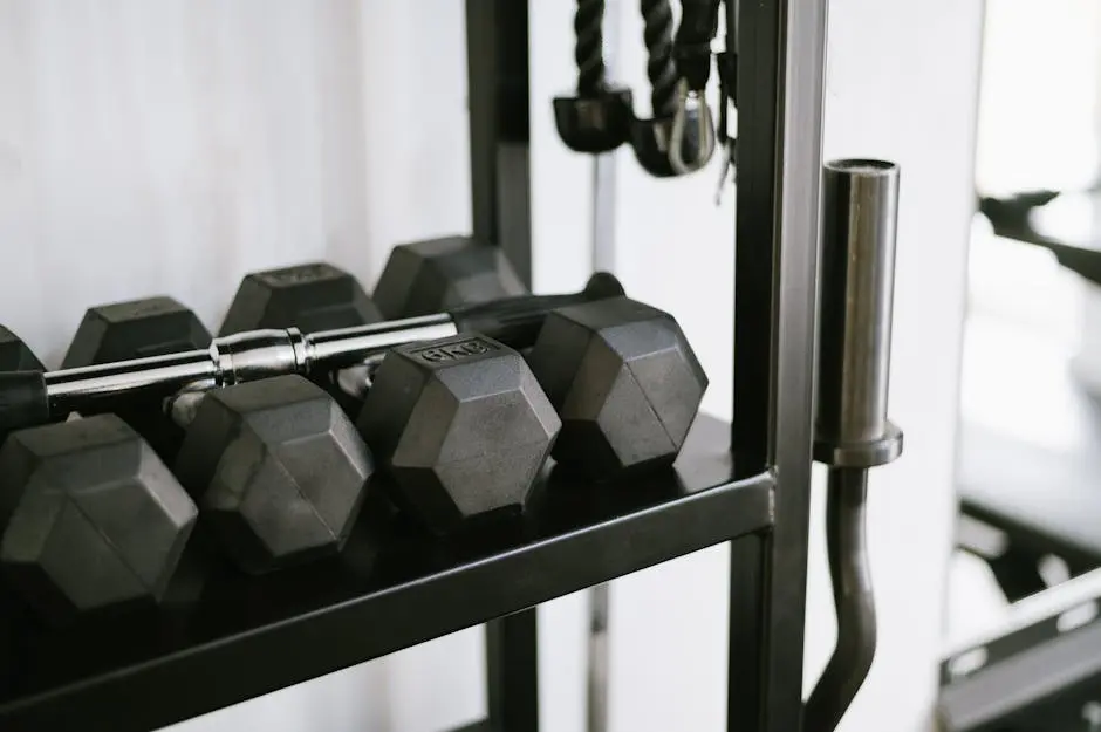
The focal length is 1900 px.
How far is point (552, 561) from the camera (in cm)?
95.3
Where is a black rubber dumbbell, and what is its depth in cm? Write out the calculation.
Location: (429, 392)
Edges: (307, 266), (525, 500)
Size in pixels = √((525 - 307)² + (500 - 266)²) = 320 px
Physical size ≈ 16.0 cm
Distance from the camera = focal length · physical size / size in pixels = 1900 · 16.0 / 320 = 95.0 cm
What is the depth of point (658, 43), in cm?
112.2
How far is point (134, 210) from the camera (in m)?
1.19
